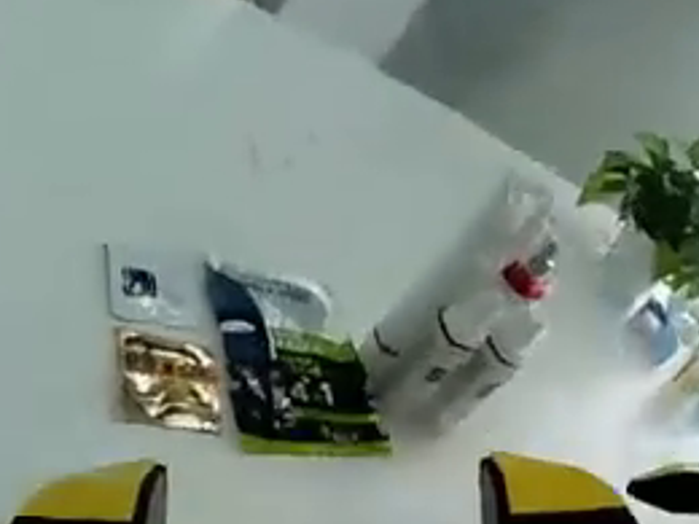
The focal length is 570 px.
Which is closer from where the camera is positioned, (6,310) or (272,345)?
(6,310)

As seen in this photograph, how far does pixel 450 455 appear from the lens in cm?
40.5

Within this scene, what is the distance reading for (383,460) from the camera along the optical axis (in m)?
0.360

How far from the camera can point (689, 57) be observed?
229.7 cm

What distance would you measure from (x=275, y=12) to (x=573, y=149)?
165.9 cm

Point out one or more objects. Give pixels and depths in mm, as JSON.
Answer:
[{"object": "potted plant", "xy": [673, 200], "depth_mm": 1000}]

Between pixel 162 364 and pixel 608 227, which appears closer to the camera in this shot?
pixel 162 364

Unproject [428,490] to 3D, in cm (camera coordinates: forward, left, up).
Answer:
(36.4, -5.5, -15.6)

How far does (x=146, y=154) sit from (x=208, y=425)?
0.824ft

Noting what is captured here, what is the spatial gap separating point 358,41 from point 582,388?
2.577 metres

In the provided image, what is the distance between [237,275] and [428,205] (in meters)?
0.406

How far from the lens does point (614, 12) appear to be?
2.603 m

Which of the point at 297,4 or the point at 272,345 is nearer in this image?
the point at 272,345

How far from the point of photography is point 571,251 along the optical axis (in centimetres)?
108.7

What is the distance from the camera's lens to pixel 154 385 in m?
0.295

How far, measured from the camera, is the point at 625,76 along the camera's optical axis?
2540 millimetres

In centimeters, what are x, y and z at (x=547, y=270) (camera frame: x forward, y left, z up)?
(37.6, -13.6, -0.7)

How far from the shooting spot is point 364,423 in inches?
14.57
